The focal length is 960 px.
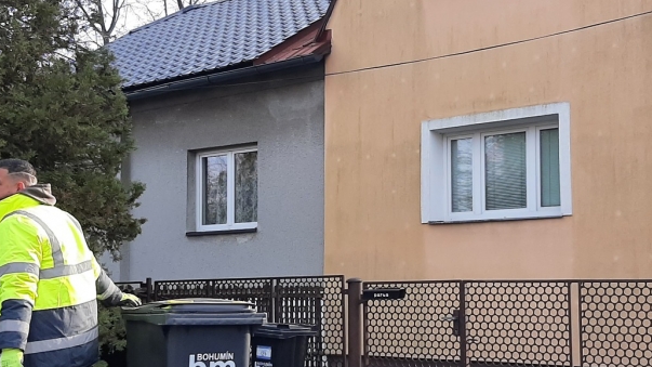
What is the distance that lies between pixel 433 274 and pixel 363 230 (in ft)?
3.65

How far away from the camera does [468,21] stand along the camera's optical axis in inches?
418

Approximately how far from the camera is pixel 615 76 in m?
9.43

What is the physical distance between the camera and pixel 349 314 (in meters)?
7.64

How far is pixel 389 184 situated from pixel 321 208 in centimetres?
111

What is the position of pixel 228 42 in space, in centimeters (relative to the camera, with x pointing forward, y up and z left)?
(1428, 205, 142)

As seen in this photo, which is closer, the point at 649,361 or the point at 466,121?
the point at 649,361

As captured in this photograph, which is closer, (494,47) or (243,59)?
(494,47)

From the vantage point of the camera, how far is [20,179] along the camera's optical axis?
17.4ft

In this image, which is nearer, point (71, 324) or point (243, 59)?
point (71, 324)

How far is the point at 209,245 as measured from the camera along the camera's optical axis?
1294cm

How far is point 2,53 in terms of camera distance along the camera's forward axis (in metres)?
8.46

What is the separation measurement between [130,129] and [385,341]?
333 centimetres

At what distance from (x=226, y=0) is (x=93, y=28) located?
881 centimetres

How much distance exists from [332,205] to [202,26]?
607 centimetres

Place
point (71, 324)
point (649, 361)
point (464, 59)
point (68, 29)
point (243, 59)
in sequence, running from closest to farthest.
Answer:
point (71, 324), point (649, 361), point (68, 29), point (464, 59), point (243, 59)

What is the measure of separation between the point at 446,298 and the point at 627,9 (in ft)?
12.8

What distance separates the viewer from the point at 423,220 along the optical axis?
10.7 meters

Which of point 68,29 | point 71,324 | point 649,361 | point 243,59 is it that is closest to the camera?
point 71,324

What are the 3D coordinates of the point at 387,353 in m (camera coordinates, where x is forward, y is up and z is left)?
(7.61, -1.35, -0.49)

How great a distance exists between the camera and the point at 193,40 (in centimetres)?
1549

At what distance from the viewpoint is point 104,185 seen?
8.56 metres

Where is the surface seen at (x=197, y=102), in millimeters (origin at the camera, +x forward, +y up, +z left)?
(13130, 1088, 1730)
